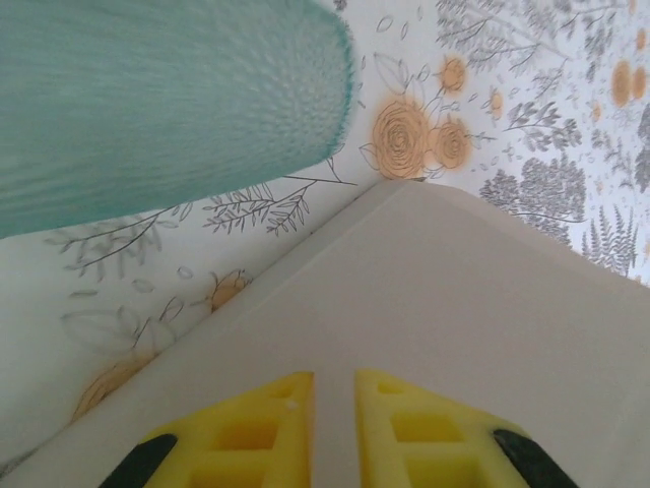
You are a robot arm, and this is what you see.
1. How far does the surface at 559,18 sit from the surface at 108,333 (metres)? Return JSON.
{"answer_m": 0.345}
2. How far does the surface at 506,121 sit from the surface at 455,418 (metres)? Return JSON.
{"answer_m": 0.244}
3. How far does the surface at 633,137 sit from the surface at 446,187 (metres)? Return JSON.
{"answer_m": 0.286}
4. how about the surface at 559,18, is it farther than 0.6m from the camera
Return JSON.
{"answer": false}
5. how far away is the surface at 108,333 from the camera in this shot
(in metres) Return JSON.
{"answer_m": 0.141}
